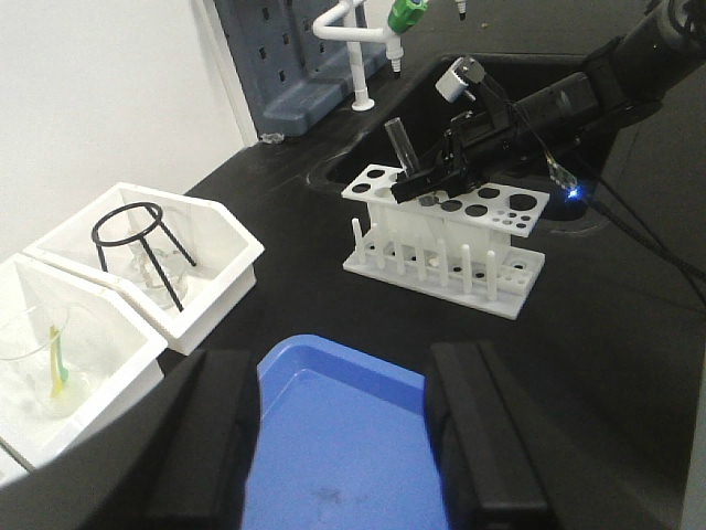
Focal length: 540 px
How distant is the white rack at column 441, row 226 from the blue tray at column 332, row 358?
187 millimetres
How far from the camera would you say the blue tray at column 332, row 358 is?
536 millimetres
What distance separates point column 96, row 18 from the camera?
723 millimetres
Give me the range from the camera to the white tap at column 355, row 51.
960 millimetres
